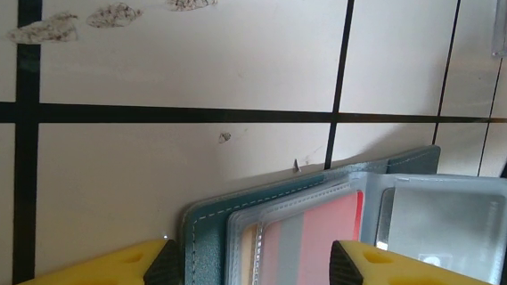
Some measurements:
Which direction, as seen by the camera, would carry the red card seen at (322, 269) toward the grey card seen at (442, 223) rather than away from it: right or left?
1. right 2. left
Answer: 1. right
Sweeping your eyes across from the right edge, would the grey card seen at (442, 223) be seen after or before the midpoint?
1. before 2. after
Answer: 1. before
